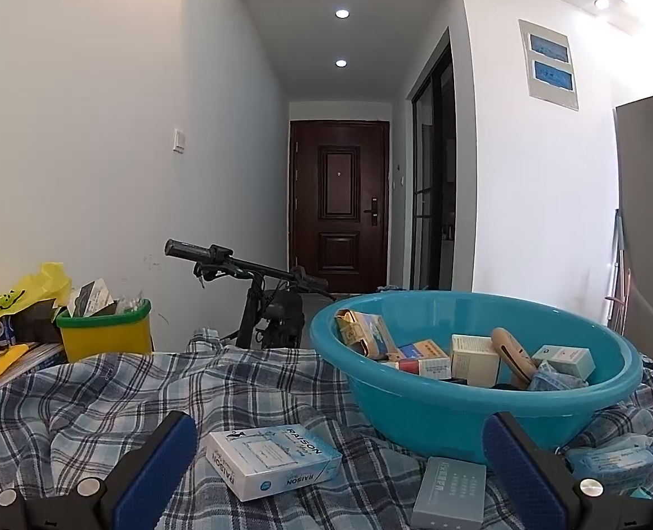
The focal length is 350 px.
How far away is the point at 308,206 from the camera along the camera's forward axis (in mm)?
4220

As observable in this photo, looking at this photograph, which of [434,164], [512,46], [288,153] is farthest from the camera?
[288,153]

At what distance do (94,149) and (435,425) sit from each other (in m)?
0.976

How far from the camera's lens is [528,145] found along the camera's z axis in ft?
4.632

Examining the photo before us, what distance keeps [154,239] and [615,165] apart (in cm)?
228.8

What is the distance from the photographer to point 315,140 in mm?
4110

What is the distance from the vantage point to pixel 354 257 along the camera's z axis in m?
4.266

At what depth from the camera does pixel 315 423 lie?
27.9 cm

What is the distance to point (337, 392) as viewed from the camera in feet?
1.205

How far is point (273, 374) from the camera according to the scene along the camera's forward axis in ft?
1.267

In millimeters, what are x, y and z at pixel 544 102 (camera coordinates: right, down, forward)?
(1089, -888, 1369)

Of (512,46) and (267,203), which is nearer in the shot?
(512,46)

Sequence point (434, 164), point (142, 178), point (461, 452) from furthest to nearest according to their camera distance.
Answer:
point (434, 164), point (142, 178), point (461, 452)

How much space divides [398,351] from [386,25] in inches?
102.27

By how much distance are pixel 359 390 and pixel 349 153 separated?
13.550 ft

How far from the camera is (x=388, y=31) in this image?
2204mm

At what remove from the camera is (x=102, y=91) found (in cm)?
71.9

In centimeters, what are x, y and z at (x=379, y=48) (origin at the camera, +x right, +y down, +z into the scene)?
(42.6, -189.6, 254.0)

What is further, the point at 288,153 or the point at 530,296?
the point at 288,153

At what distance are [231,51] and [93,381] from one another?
6.549 ft

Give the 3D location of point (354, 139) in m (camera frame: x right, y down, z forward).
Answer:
(0.335, -1.575, 4.078)

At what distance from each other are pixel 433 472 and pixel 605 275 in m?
1.939
